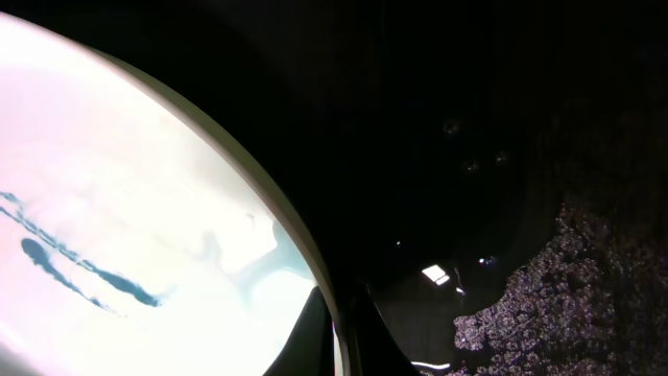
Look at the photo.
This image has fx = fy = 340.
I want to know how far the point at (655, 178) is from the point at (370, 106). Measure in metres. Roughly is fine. Close to 0.07 metres.
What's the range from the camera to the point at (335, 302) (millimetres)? Roughly 80 millimetres.
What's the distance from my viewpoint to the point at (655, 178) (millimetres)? 74 millimetres.
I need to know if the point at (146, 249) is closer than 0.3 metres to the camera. yes
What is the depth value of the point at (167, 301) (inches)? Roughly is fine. About 5 inches.
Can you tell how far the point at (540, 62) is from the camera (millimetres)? It's roughly 70 millimetres from the lens.
